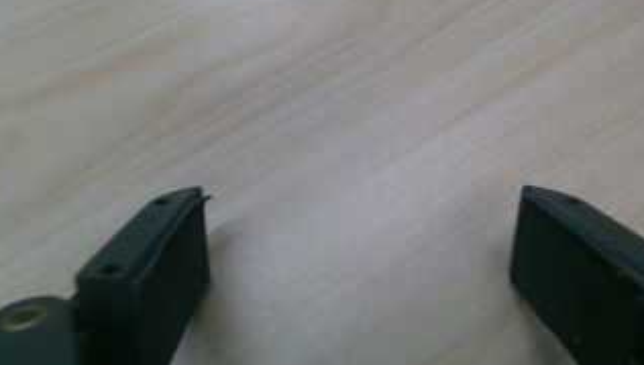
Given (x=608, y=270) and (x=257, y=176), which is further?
(x=257, y=176)

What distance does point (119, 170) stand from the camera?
122 mm

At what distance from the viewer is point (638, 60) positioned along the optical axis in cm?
13.6

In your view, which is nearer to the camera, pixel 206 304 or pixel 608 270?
pixel 608 270

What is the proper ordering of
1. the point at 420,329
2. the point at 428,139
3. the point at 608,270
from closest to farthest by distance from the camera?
the point at 608,270, the point at 420,329, the point at 428,139

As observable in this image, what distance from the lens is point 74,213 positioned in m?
0.12

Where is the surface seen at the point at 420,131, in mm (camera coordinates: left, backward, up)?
(-28, -127, 15)

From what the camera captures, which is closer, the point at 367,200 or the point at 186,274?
the point at 186,274

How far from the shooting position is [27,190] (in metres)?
0.12

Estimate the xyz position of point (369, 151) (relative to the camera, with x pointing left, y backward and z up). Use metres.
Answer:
(-0.013, -0.124, 0.009)

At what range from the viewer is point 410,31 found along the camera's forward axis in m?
0.14

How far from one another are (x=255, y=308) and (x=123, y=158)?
5.7cm

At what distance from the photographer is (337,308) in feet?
0.35

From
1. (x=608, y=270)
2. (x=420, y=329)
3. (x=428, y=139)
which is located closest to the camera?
(x=608, y=270)

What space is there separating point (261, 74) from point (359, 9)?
4.0 centimetres

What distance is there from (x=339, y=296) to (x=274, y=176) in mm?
37

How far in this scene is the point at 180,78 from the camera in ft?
0.44

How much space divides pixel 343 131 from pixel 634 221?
0.265 ft

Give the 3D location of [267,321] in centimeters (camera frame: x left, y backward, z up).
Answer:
(1.3, -10.5, -3.3)

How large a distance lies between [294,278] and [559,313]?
0.190ft

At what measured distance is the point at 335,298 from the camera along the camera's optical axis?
0.354 feet

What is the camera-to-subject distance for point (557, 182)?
0.396 feet

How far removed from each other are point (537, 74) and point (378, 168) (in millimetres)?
59
